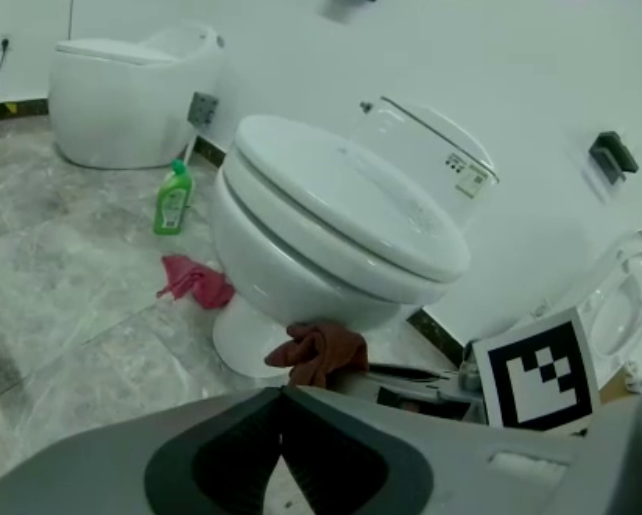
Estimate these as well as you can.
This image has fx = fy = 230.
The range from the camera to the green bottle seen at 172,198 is 56.4 centimetres.
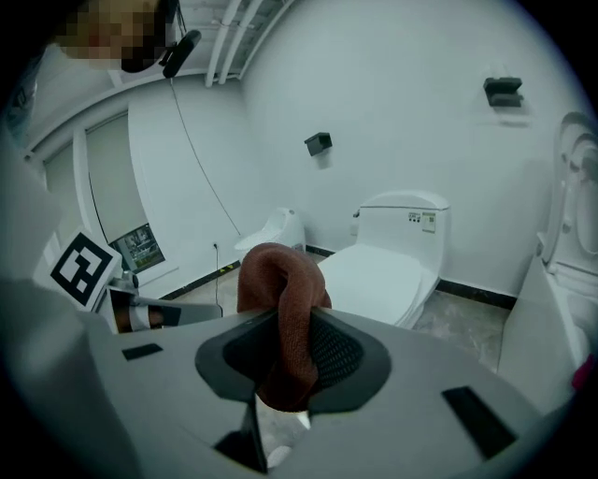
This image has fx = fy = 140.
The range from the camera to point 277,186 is 174.3 centimetres.
